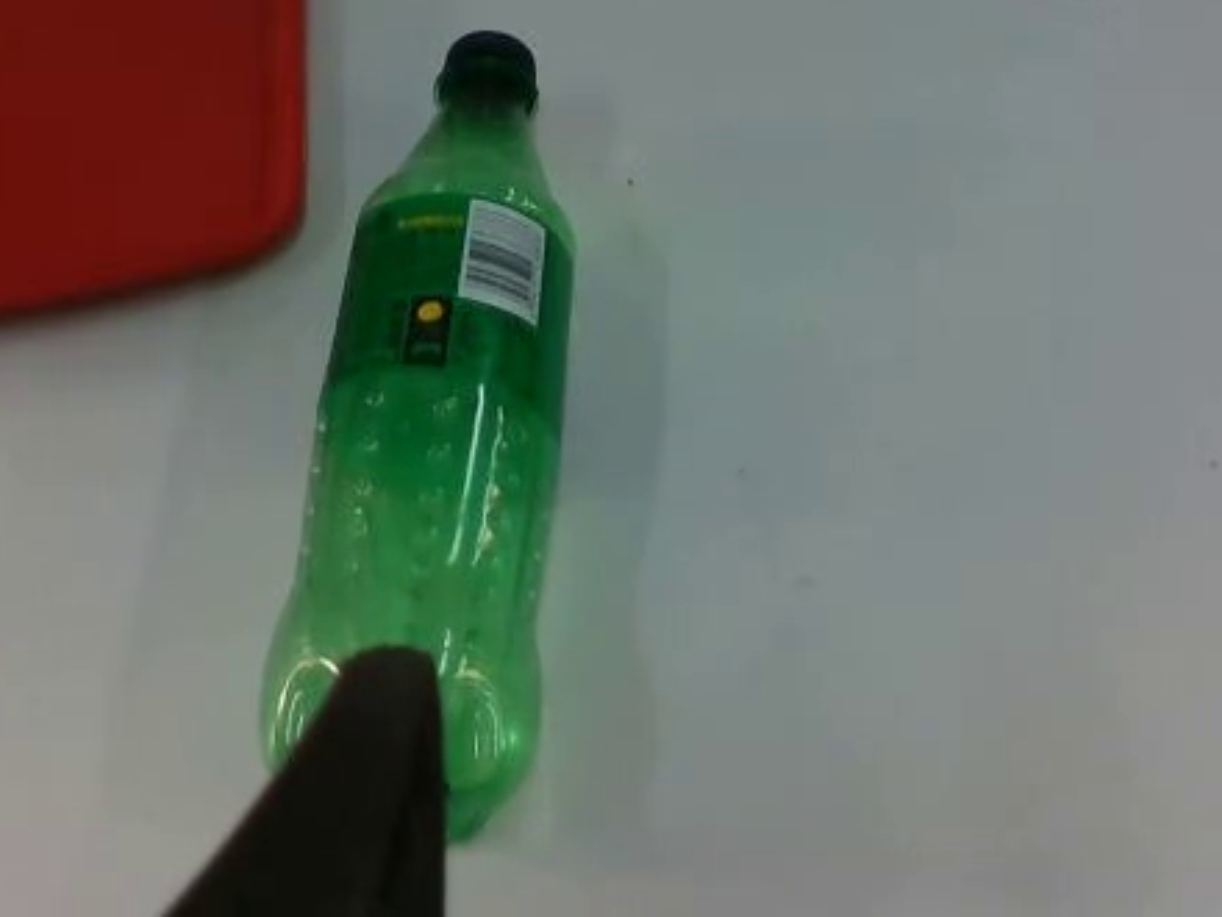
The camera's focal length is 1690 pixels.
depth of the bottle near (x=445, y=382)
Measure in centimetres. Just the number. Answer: 41.0
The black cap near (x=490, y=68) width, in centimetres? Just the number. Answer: 2.8
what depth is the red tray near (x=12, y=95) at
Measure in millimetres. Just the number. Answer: 561
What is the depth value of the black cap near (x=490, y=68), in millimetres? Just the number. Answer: 506
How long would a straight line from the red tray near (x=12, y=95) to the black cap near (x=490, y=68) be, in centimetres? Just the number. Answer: 16.7
